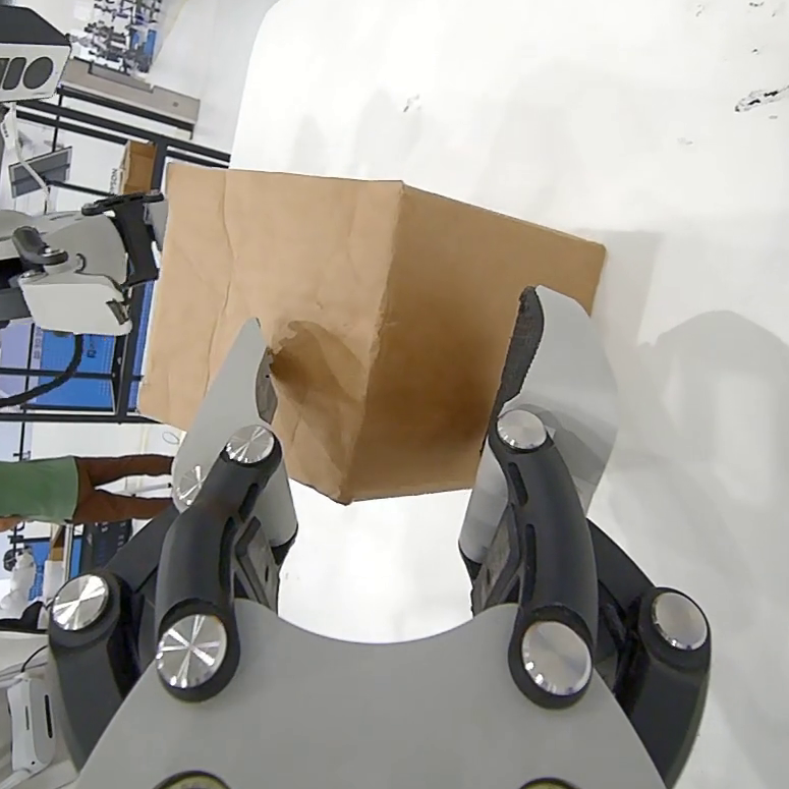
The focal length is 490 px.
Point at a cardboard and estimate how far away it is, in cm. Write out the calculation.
Pixel: (380, 293)
Endpoints: (304, 483), (397, 182)
Apparent size = √((397 − 304)² + (483 − 182)²) = 315 px
Physical size ≈ 7.7 cm
Depth = focal length × physical size ÷ apparent size = 490 × 7.7 ÷ 315 = 12.0 cm
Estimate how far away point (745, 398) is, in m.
0.12
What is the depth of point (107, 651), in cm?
6.5
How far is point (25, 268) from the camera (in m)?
0.21
